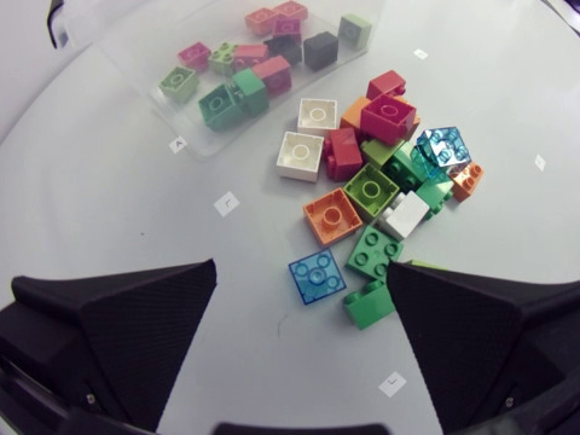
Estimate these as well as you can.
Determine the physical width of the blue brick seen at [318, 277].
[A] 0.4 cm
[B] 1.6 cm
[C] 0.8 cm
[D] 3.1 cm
D
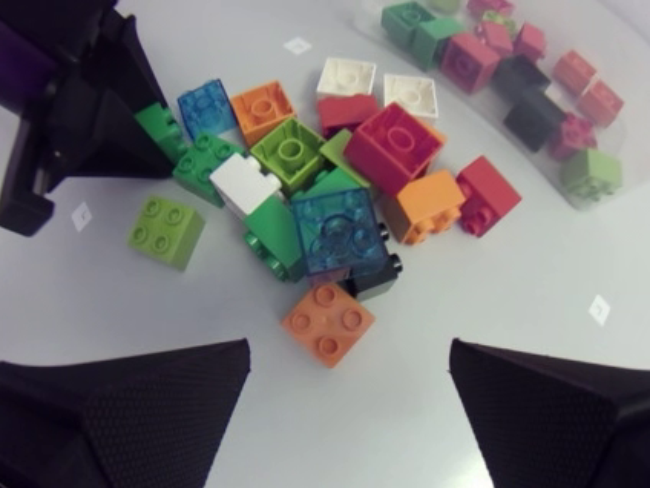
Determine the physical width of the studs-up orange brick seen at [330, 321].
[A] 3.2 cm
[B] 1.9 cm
A
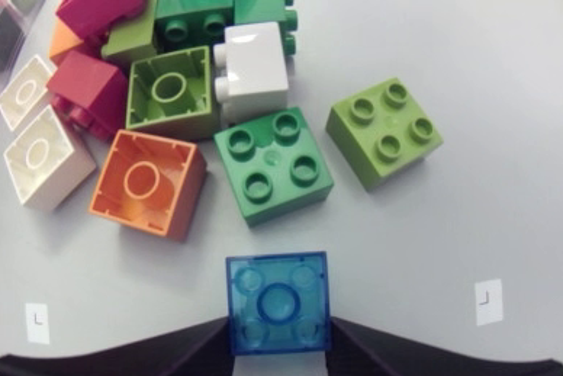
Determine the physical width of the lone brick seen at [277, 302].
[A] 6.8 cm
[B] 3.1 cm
B
